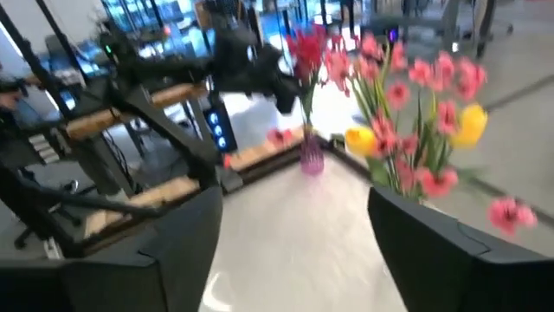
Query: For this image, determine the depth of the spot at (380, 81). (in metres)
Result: Depth: 0.374 m.
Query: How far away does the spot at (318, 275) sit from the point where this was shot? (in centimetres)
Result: Around 55.1 cm.
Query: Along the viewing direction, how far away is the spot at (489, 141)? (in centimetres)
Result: That's 204.7 cm.
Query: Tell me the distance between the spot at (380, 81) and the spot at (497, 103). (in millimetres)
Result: Roughly 2745 mm.
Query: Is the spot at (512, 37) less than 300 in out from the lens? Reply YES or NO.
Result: YES
